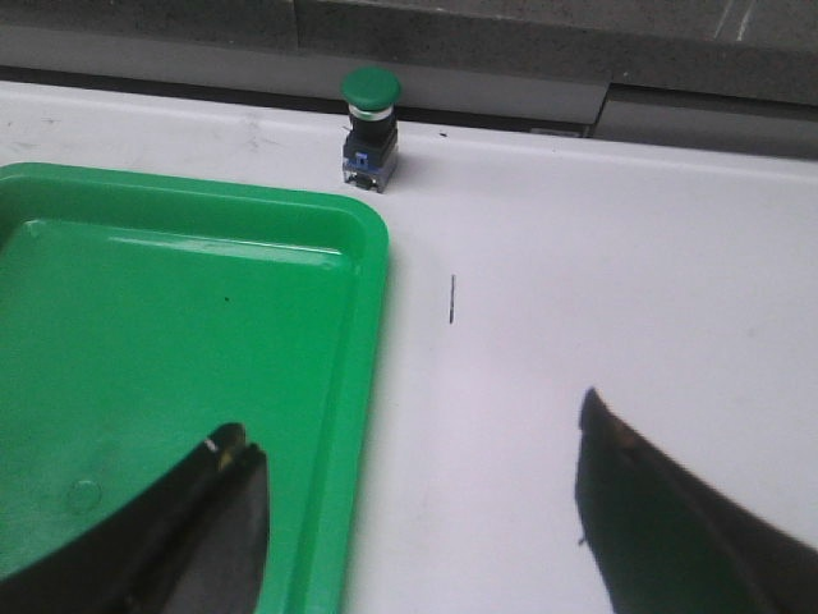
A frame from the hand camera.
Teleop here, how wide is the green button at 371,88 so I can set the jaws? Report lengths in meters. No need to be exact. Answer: Around 0.04 meters across.
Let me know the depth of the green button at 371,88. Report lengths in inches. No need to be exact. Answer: The camera is 16 inches from the green button at 371,88.
